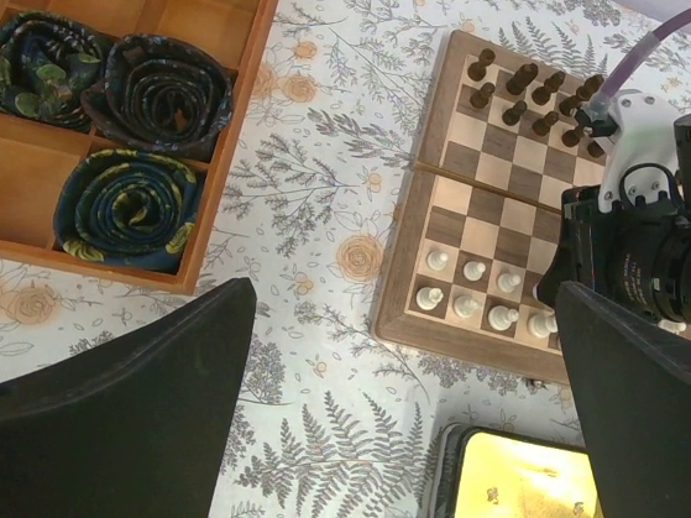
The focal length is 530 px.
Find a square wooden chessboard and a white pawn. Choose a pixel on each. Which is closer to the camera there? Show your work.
Square wooden chessboard: at (491, 177), depth ≈ 46.6 cm
White pawn: at (429, 296), depth ≈ 42.1 cm
Comparison: 42.1 < 46.6
Answer: white pawn
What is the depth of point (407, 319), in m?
0.42
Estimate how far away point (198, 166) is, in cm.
38.0
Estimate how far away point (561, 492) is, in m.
0.43
